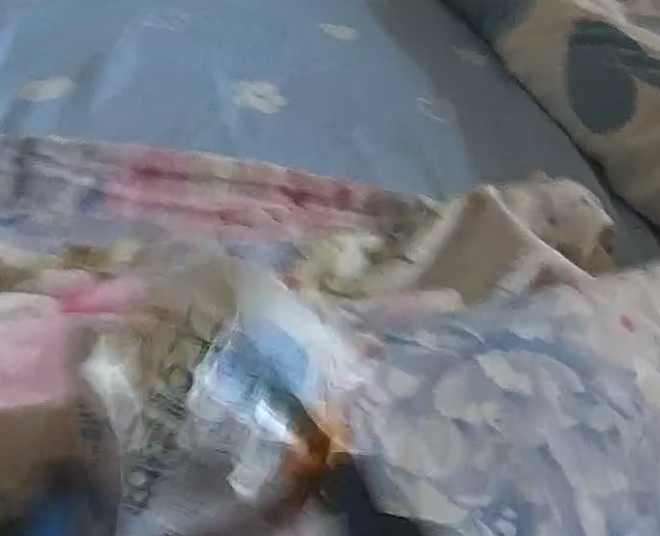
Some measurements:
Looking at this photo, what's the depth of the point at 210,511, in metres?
Its depth is about 0.104 metres.
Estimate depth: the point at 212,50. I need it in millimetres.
Looks like 443 millimetres.
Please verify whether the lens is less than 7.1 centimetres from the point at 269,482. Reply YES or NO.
NO.
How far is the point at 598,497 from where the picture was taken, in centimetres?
Looks like 16.3 centimetres.
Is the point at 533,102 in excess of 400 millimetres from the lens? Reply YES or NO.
YES.
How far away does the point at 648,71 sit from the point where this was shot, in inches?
Maybe 17.2 inches.
